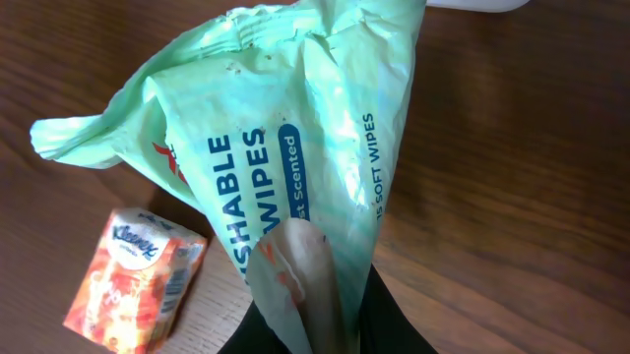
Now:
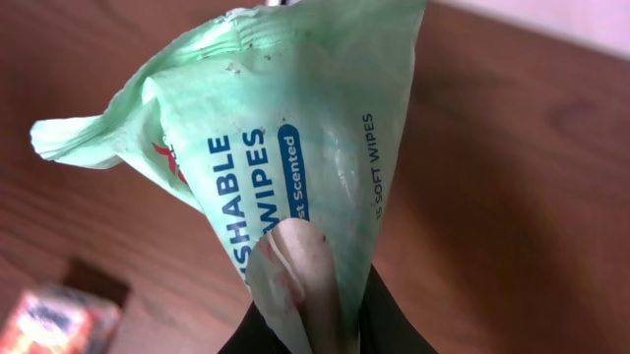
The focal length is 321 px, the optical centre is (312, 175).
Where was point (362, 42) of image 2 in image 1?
moved
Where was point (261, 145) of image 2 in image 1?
moved
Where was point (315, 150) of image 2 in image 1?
moved
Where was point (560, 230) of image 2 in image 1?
out of view
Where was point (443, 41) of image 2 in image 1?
out of view
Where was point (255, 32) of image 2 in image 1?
moved
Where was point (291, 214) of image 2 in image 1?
moved
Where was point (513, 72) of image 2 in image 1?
out of view
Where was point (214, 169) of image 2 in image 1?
moved
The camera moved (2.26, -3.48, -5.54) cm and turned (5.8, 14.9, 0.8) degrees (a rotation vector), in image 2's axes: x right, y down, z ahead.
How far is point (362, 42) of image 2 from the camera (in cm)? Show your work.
Same point in image 1: it moved, so can't triangulate
Depth by eye ≈ 8.0 cm
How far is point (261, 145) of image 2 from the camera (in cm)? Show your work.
Same point in image 1: it moved, so can't triangulate
Depth by eye ≈ 6.6 cm
